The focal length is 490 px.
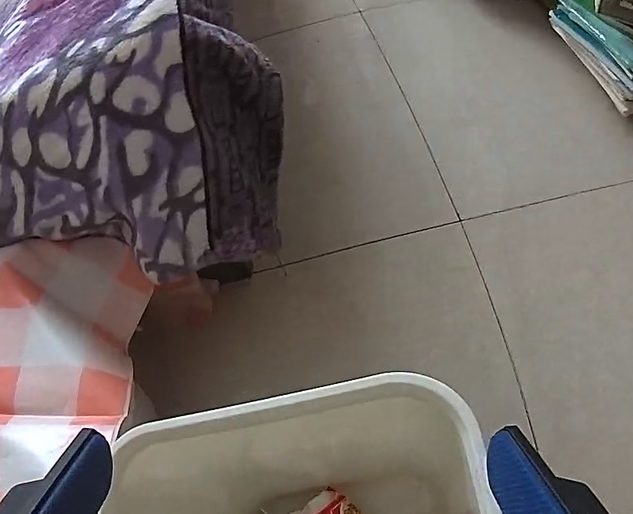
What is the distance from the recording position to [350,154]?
0.72 m

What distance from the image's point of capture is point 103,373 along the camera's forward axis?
1.102ft

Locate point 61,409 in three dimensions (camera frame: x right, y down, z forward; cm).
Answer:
(-18.7, 10.8, 30.8)

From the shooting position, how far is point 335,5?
995mm

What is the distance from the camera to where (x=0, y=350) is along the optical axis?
0.34m

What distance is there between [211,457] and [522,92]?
71.3 centimetres

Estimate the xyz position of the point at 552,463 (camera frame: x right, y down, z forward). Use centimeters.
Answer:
(24.7, 20.7, 42.7)

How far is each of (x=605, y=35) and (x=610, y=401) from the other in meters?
0.49

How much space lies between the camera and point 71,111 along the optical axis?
36.7 cm

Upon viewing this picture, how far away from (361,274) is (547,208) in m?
0.26

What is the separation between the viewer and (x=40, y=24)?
46.5cm

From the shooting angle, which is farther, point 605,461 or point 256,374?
point 256,374

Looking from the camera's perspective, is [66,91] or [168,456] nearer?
[168,456]

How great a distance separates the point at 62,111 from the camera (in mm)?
368

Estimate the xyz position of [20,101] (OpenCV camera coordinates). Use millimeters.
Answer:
(-267, -149, 369)

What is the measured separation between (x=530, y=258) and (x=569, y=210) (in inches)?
3.87

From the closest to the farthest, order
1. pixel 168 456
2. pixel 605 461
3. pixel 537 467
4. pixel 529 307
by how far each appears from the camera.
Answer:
pixel 537 467, pixel 168 456, pixel 605 461, pixel 529 307

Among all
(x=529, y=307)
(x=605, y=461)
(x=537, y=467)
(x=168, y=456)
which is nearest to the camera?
(x=537, y=467)

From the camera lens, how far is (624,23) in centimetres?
52.3

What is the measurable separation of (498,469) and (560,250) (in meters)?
0.53

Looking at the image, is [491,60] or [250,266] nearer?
[250,266]

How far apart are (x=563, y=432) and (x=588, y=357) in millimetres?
92

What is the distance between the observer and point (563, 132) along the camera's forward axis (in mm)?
653
